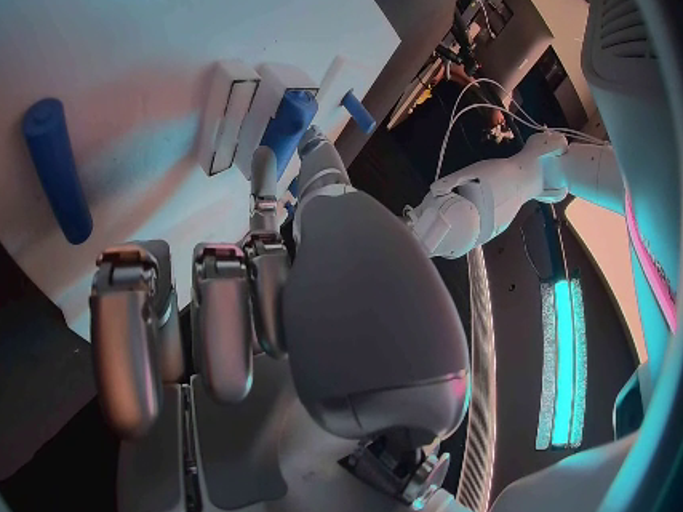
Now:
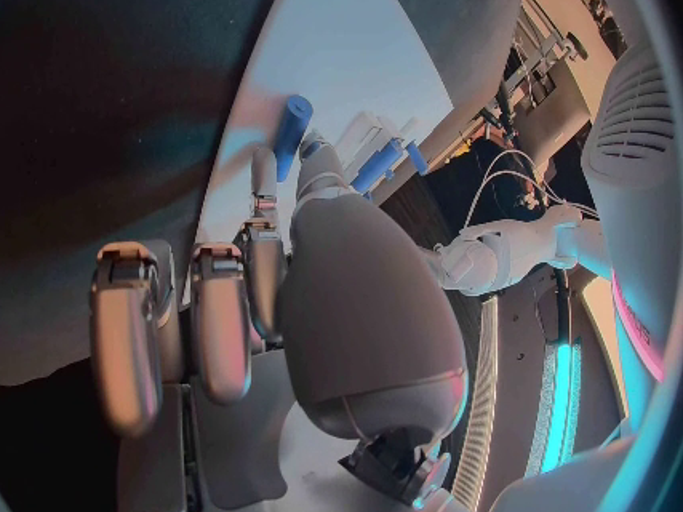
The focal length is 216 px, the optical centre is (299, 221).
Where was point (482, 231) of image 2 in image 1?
[456, 180]
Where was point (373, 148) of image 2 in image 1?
[258, 110]
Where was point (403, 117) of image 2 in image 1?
[316, 54]
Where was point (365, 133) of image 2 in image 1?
[223, 92]
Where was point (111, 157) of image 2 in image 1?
moved
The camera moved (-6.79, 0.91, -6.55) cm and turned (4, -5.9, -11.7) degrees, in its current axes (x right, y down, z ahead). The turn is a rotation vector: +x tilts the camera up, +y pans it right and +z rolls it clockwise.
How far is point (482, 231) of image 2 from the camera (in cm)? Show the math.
Same point in image 1: (456, 180)
Lens distortion: too large to triangulate
Depth ≈ 32.4 cm
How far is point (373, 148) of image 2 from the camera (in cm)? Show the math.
Same point in image 1: (258, 110)
Lens distortion: too large to triangulate
Depth ≈ 18.3 cm
